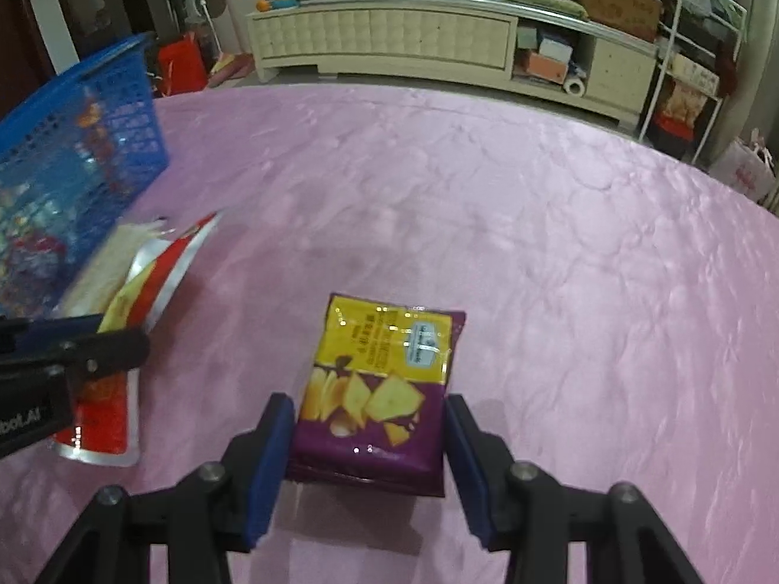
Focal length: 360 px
Query: Which side of the red-and-white packet at (103, 437) would I tap, right or left as seen in the image, to move it farther from the purple packet at (369, 426)?
[A] right [B] left
Result: A
Query: Suppose an object were set at the exact midpoint of the purple packet at (369, 426) and the red-and-white packet at (103, 437). Would it show up left of the purple packet at (369, 426) in the image?
[A] yes [B] no
Result: A
